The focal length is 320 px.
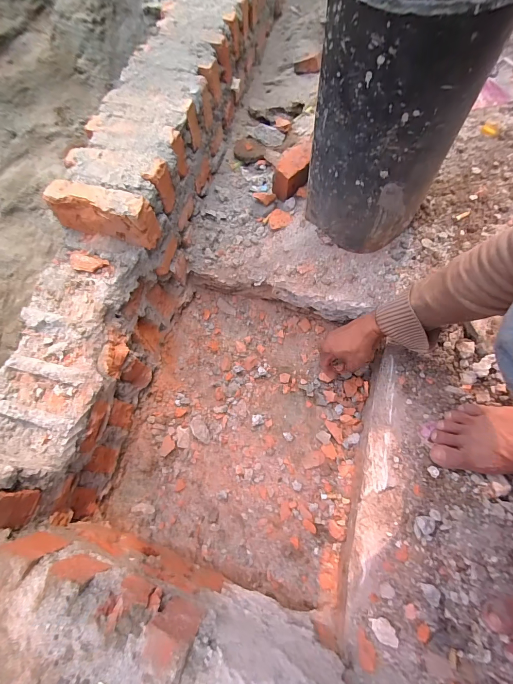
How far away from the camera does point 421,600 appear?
428 millimetres

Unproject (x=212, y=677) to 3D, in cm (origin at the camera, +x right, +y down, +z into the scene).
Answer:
(-3.8, 28.8, 27.4)

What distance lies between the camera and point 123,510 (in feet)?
1.822

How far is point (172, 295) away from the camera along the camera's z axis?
0.654 meters

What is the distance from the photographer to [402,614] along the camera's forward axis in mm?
422

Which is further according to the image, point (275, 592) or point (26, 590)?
point (275, 592)

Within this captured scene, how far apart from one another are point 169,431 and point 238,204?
0.488 metres

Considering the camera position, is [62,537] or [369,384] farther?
[369,384]

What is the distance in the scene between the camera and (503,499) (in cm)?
45.3

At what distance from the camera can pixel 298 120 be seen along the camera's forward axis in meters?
0.739

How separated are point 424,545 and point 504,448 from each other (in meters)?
0.178

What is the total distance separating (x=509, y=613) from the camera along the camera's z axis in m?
0.399

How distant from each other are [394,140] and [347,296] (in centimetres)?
25.6

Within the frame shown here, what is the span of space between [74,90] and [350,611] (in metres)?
1.253

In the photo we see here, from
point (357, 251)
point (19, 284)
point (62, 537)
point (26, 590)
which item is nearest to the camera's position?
point (26, 590)

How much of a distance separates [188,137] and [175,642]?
68.2 centimetres

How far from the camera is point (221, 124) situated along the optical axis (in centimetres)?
68.1

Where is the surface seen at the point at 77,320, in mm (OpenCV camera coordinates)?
(-269, -33, 481)

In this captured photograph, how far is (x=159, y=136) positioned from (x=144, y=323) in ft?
1.031

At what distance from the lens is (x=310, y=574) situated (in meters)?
0.524

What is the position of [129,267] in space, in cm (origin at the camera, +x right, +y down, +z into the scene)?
(-20.5, -12.0, 51.7)

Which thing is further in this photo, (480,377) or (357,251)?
(357,251)

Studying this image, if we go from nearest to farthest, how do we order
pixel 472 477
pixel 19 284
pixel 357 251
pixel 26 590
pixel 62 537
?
pixel 26 590, pixel 62 537, pixel 472 477, pixel 357 251, pixel 19 284
